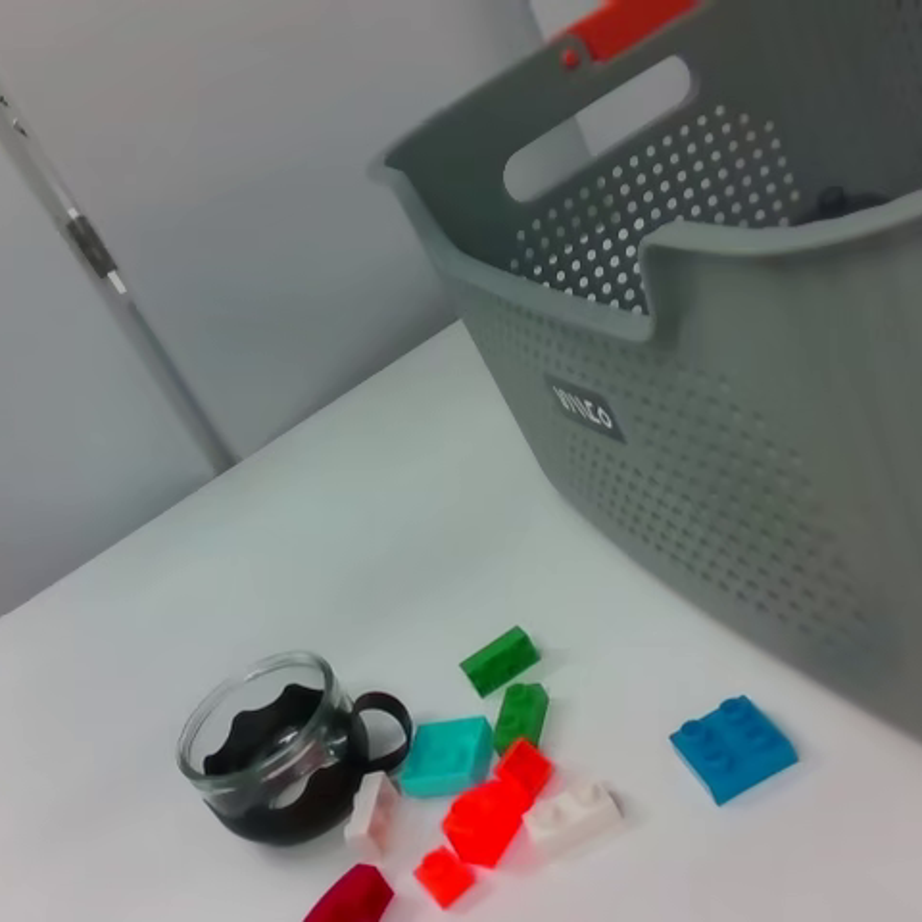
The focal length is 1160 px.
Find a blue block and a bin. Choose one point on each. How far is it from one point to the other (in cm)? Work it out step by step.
Blue block: at (736, 746), depth ≈ 39.9 cm
Bin: at (744, 404), depth ≈ 32.9 cm
Offset across the image ≈ 11.5 cm
Depth offset = 39.9 − 32.9 = 7.0 cm
Total distance = √(offset across the image² + depth offset²) = √(11.5² + 7.0²) = 13.5 cm
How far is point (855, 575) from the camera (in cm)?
33.7
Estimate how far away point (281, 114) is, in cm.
81.0
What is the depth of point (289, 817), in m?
0.462
